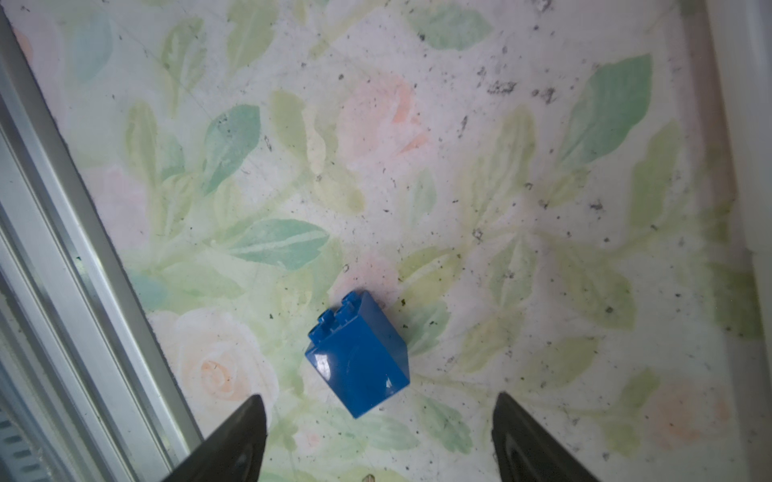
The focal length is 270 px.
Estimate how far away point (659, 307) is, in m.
0.139
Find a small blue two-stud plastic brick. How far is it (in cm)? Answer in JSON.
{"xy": [358, 348], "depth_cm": 11.8}
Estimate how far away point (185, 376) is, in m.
0.163
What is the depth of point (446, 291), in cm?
14.4
